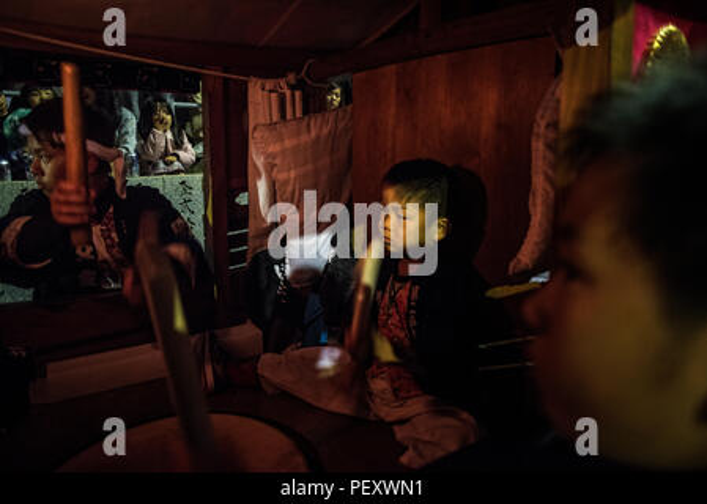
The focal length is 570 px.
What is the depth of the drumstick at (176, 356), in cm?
48.9
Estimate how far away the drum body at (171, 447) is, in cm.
76.1
